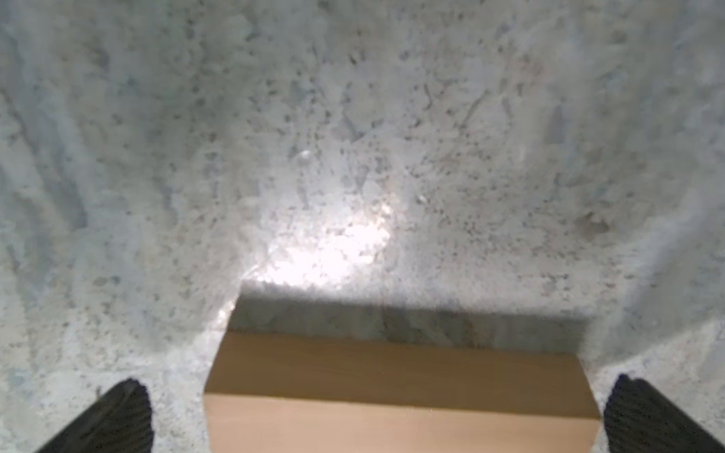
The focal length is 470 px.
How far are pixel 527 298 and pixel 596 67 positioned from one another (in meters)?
0.04

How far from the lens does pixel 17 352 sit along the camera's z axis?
0.347 ft

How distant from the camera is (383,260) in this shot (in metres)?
0.09

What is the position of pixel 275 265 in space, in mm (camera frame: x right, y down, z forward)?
(-17, 7, 93)

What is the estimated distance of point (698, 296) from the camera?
9.6 centimetres

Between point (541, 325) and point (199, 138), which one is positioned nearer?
point (199, 138)

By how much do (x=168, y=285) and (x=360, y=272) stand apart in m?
0.04

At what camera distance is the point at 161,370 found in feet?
0.35

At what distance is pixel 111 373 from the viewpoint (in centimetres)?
10.8

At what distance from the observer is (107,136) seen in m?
0.08

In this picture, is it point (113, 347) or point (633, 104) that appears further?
point (113, 347)

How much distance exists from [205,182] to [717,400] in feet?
0.40

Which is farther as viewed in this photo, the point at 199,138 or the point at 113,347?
the point at 113,347

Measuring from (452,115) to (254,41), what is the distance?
3.4 cm

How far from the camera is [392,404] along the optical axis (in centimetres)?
9.4

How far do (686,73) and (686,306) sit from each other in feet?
0.16

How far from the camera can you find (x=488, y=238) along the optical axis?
0.09 m

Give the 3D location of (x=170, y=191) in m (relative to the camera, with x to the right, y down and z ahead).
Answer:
(-0.034, -0.006, 0.085)

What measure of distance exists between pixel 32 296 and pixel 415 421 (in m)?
0.08

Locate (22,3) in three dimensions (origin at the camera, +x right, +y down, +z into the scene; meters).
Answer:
(-0.051, -0.032, 0.069)

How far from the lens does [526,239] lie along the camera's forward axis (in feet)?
0.29
